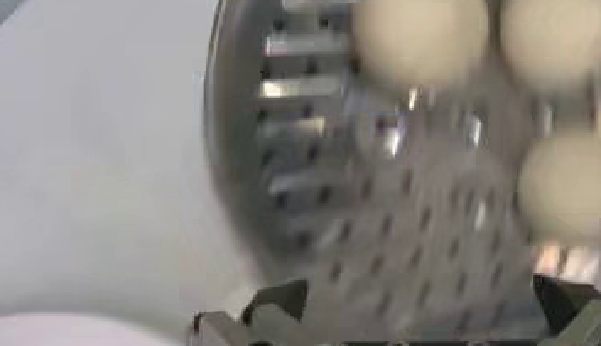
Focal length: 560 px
[request] Range to point (471, 159)?
[reply] 326 millimeters
[request] In this picture, how far from the camera is point (178, 309)?
[reply] 451 millimeters
[request] Which is farther from the spot the photo was taken from, point (14, 270) or point (328, 110)?
[reply] Point (14, 270)
[request] depth from camera for point (441, 44)
[reply] 275 millimeters
[request] Tell me how far into the scene point (213, 0) sits, measured from the camera.
[reply] 444 millimeters
[request] Depth to point (498, 173), please.
[reply] 329 millimeters
